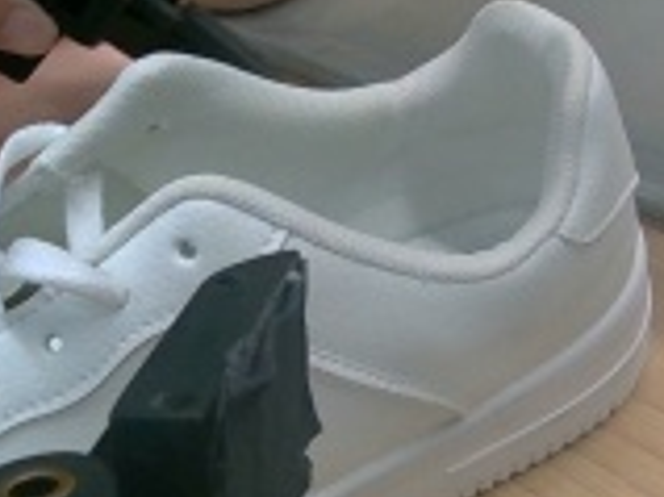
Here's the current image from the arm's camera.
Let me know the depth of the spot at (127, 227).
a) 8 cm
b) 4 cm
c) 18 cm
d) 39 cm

c)

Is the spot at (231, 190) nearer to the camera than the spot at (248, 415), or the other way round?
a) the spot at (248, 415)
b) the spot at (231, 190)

a)

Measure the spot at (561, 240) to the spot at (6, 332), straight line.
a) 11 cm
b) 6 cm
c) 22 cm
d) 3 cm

a)

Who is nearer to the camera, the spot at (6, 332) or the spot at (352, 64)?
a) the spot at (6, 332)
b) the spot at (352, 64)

a)

